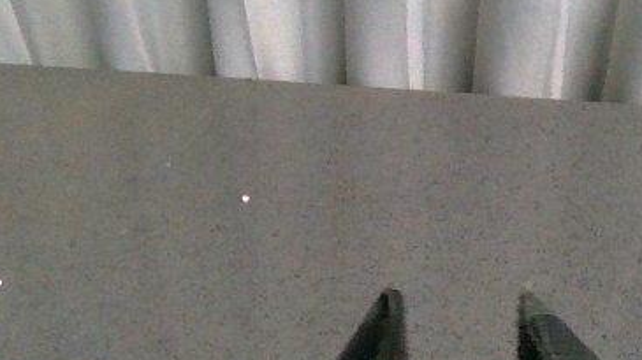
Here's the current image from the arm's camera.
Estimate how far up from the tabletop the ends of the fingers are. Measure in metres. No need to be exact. 0.24 meters
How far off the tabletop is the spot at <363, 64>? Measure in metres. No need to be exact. 0.03 meters
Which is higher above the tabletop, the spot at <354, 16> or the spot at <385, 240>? The spot at <354, 16>
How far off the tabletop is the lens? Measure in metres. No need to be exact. 0.31 meters
